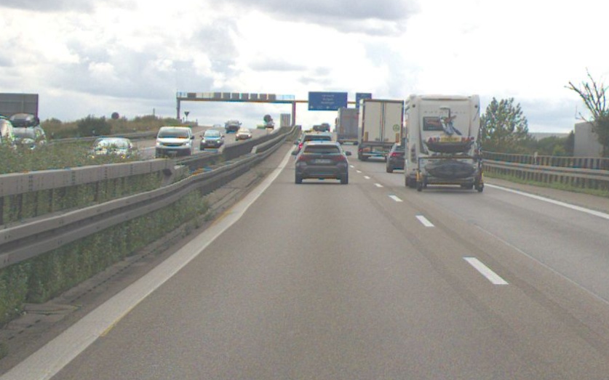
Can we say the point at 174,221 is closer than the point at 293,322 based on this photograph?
No

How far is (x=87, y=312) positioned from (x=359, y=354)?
4.78 metres

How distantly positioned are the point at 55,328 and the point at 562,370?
5.04 metres

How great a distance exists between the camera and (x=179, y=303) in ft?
76.4

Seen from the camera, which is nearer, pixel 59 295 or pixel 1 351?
pixel 1 351

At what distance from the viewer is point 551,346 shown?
18.6 meters

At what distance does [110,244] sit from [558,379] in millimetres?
12583

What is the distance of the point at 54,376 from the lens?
16084mm

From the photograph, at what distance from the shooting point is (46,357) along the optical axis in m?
17.4

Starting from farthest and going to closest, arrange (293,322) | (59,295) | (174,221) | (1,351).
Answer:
(174,221) → (59,295) → (293,322) → (1,351)

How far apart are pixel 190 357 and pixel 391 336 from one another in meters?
2.43

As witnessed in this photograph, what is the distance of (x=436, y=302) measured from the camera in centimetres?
2366

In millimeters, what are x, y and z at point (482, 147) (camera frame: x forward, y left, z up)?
(70896, -5066, 1217)

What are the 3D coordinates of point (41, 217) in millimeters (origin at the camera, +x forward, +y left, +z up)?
(24200, 2546, -267)

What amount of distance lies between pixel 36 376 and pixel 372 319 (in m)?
5.69

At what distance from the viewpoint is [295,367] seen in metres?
16.7

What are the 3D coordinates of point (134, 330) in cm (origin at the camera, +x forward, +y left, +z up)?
(1995, 136, -111)

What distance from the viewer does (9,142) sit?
97.2 ft

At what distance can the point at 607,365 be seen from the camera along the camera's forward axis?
17.2 metres

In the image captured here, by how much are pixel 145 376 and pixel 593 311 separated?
24.5 ft

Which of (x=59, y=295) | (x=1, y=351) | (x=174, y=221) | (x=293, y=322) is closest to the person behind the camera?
(x=1, y=351)

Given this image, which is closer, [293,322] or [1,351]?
[1,351]

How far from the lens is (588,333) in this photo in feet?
65.2
